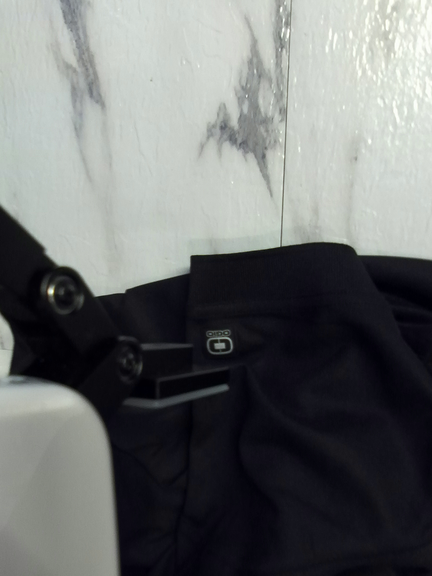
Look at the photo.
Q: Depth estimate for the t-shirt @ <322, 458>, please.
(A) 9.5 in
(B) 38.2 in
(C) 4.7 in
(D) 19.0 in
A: A
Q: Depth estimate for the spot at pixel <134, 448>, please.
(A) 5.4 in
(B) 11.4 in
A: B
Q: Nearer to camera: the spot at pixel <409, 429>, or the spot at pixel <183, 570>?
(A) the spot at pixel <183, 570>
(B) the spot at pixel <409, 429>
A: B
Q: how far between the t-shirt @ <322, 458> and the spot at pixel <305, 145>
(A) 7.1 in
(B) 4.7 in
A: A
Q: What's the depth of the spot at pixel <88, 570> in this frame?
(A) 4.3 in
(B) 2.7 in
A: B
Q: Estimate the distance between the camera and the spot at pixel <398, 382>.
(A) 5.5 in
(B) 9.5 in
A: B
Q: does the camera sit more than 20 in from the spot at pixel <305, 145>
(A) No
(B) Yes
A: A
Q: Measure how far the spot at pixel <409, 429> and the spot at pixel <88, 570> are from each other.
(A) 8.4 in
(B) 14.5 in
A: A
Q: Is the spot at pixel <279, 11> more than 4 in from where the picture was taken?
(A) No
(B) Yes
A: B
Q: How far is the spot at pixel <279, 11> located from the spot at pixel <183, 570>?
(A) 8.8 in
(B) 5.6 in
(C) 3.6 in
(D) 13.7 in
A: D
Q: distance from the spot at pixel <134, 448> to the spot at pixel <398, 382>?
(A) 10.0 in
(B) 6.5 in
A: B
